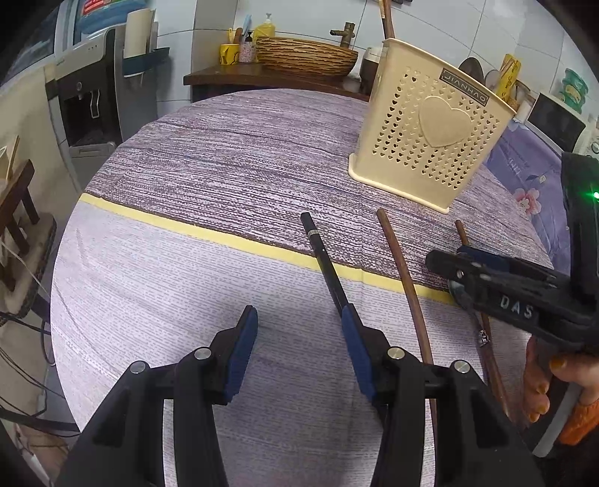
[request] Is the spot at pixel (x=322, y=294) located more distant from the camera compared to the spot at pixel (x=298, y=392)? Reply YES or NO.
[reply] YES
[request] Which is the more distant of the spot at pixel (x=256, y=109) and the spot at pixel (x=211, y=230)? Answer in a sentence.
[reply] For the spot at pixel (x=256, y=109) versus the spot at pixel (x=211, y=230), the deeper object is the spot at pixel (x=256, y=109).
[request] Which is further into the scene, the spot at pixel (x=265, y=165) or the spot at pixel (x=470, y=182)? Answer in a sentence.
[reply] Between the spot at pixel (x=265, y=165) and the spot at pixel (x=470, y=182), the greater distance from the camera belongs to the spot at pixel (x=470, y=182).
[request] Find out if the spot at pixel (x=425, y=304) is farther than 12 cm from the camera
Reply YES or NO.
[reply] YES
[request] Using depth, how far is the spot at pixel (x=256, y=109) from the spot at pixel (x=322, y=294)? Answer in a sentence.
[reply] Taking depth into account, the spot at pixel (x=256, y=109) and the spot at pixel (x=322, y=294) are 32.8 cm apart.
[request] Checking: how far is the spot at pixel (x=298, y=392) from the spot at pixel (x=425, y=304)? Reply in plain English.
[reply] Straight-line distance, the spot at pixel (x=298, y=392) to the spot at pixel (x=425, y=304): 11.2 cm.
